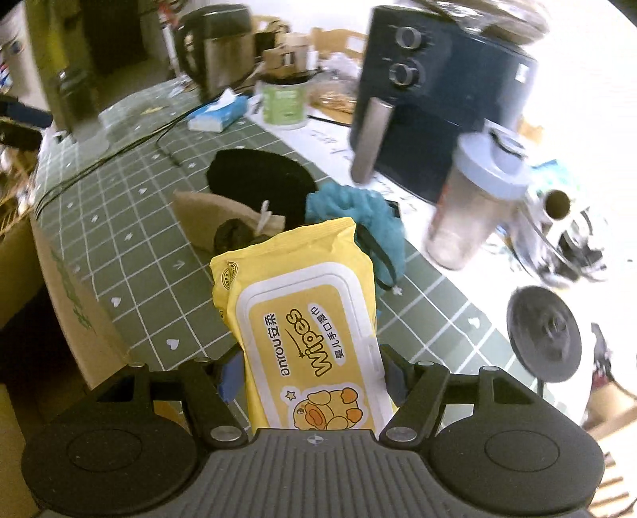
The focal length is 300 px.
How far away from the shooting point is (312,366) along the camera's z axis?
0.125m

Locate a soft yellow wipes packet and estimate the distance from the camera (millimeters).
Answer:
(306, 318), 127 millimeters

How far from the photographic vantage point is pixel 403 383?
0.339 feet

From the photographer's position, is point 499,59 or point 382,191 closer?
point 499,59

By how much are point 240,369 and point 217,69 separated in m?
0.670

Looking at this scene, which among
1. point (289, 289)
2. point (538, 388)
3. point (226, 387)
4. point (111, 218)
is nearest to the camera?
point (226, 387)

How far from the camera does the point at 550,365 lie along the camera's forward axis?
0.270m

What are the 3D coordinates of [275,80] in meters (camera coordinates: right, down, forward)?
(-0.070, -0.344, 0.444)

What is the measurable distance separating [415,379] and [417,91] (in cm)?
34.6

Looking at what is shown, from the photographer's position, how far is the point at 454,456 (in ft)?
0.166

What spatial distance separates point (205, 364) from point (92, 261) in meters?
0.352

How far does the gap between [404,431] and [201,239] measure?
31.3cm

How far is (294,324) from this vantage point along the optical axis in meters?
0.127

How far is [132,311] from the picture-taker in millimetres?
298

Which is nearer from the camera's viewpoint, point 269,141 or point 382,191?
point 382,191

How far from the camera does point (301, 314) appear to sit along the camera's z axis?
127 mm

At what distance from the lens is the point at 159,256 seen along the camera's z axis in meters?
0.342

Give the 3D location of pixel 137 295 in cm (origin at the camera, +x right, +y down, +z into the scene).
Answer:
(-21.2, 2.4, 31.0)
